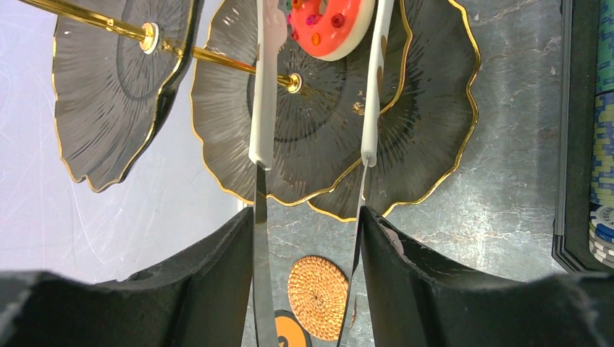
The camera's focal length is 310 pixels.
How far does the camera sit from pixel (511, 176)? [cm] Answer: 26 cm, roughly.
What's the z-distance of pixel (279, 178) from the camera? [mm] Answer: It's 241 mm away.
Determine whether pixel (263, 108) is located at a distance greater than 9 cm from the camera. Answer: yes
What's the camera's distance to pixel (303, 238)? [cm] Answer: Depth: 42 cm.
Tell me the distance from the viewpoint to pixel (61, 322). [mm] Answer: Its depth is about 36 mm.
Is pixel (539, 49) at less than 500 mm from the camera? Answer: yes
